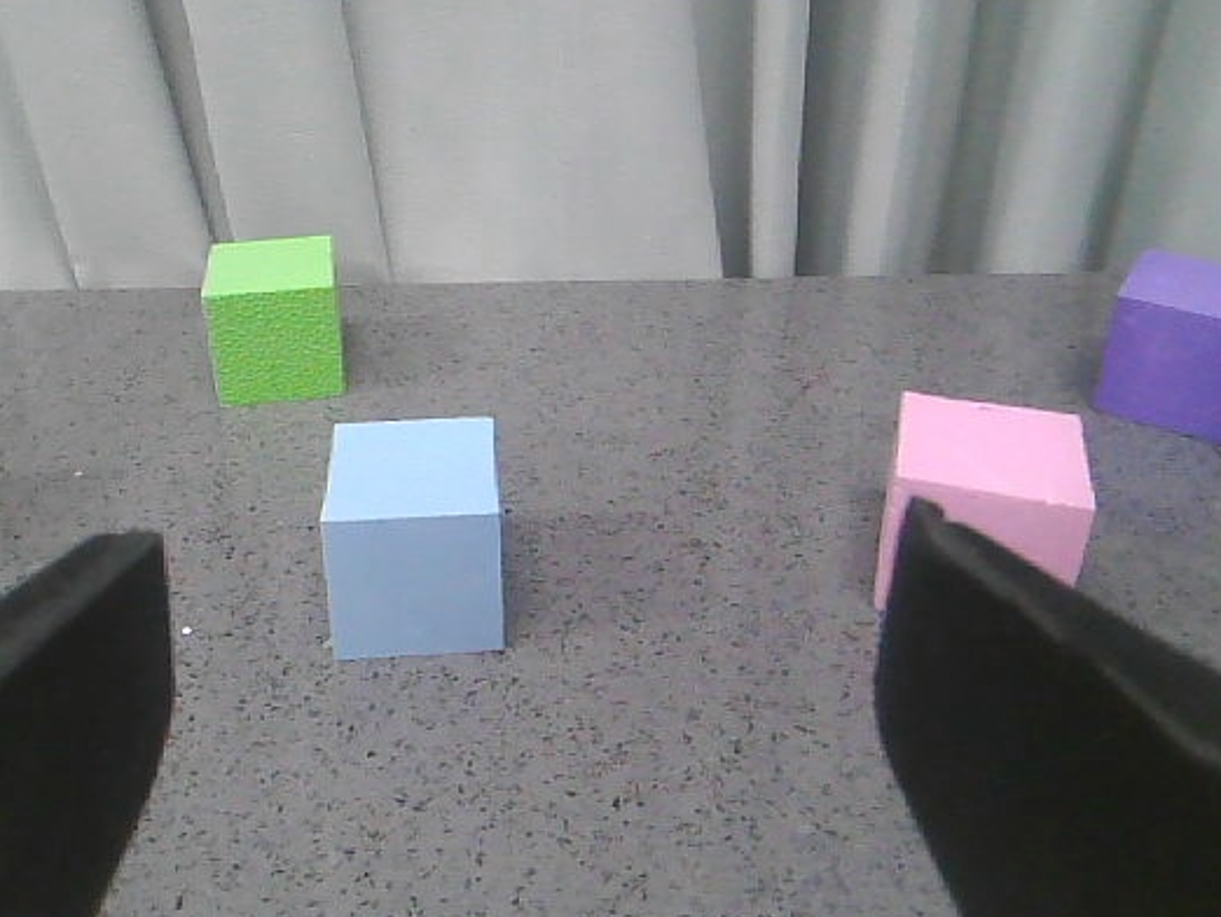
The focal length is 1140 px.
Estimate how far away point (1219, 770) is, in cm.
6.7
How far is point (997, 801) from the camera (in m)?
0.09
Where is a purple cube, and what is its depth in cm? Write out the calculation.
Location: (1187, 345)
Edges: (1169, 427), (1206, 263)
Span in pixels = √((1206 - 1169)² + (427 - 263)²) = 168 px
Actual span ≈ 7.8 cm
Depth = focal length × actual span / span in pixels = 1140 × 7.8 / 168 = 52.9 cm
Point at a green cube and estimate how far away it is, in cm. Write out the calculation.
Location: (267, 291)
Edges: (264, 241), (280, 397)
Span in pixels = √((280 - 264)² + (397 - 241)²) = 157 px
Actual span ≈ 7.9 cm
Depth = focal length × actual span / span in pixels = 1140 × 7.9 / 157 = 57.4 cm
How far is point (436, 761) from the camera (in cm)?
36.5
